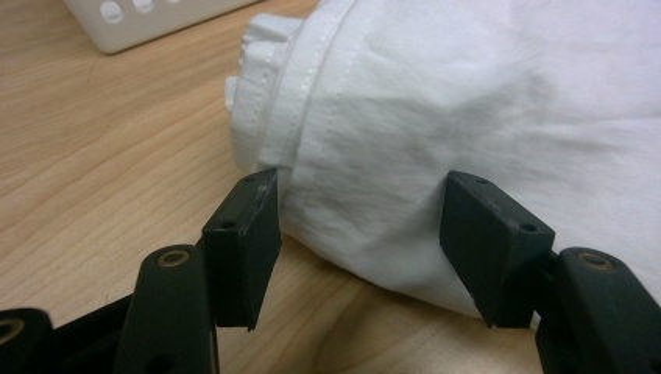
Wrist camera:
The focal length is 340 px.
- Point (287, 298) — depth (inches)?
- 4.7 in
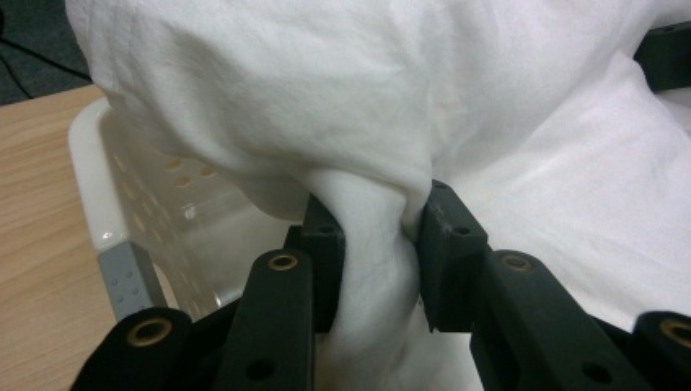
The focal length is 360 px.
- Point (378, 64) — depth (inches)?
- 3.1 in
